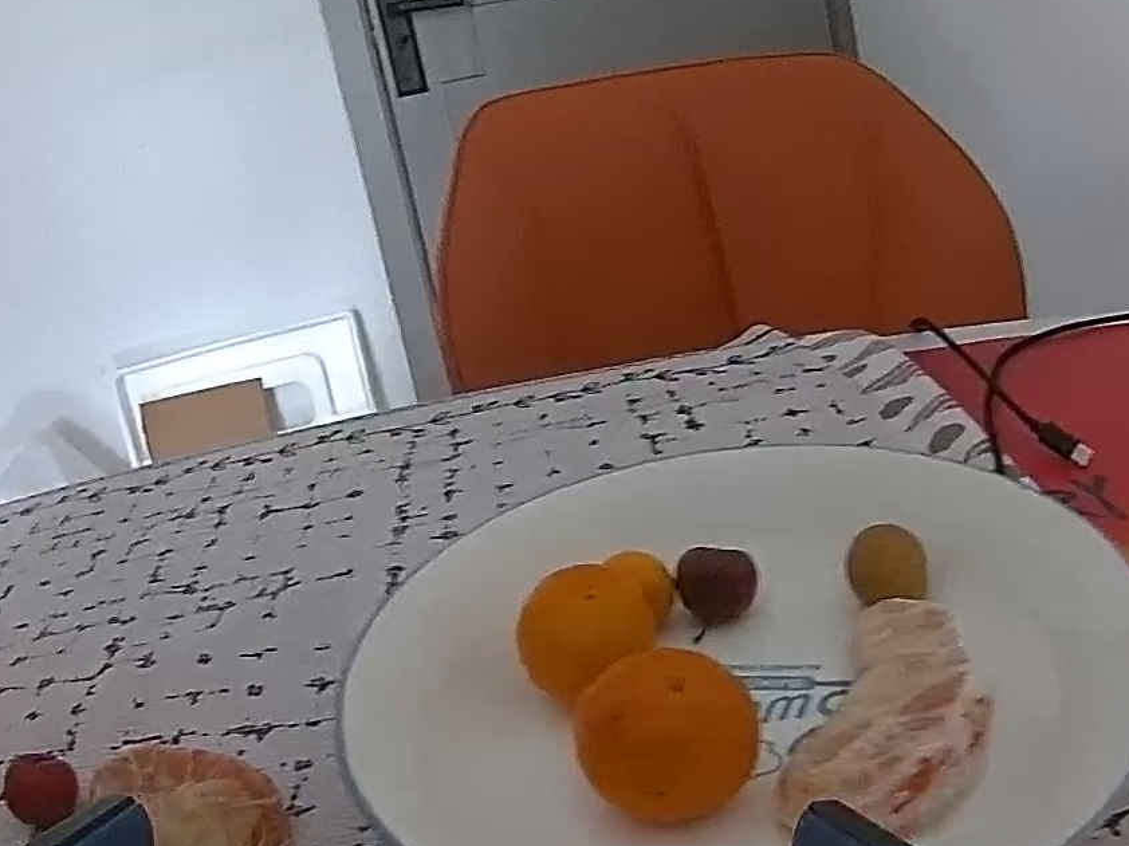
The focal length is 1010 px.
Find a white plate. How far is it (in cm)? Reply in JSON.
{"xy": [456, 755], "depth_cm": 25.2}
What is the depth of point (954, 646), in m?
0.233
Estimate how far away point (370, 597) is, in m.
0.368
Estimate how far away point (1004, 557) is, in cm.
25.7
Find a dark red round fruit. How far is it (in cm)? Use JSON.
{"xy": [39, 791], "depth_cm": 28.1}
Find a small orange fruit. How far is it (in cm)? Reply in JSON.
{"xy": [665, 736], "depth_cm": 21.6}
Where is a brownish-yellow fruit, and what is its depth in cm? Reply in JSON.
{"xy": [889, 567], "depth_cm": 27.3}
